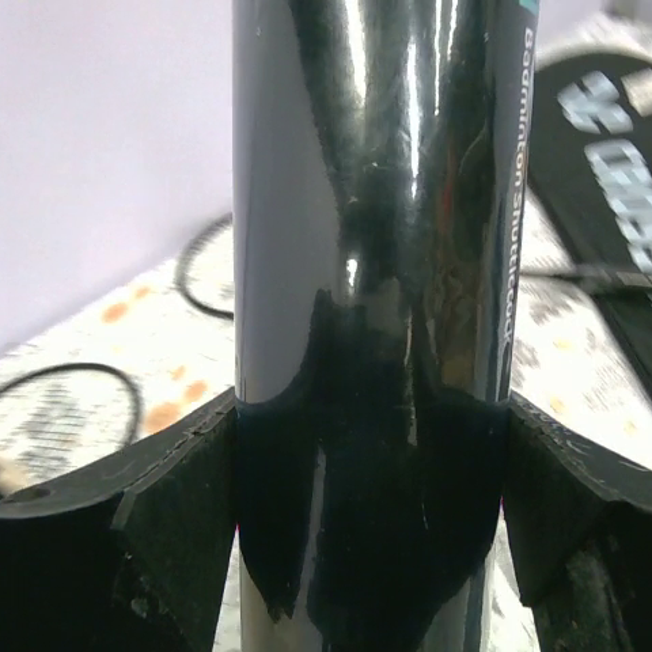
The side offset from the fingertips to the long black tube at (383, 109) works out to 0.1 inches right.
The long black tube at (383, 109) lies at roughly 3.6 inches from the camera.
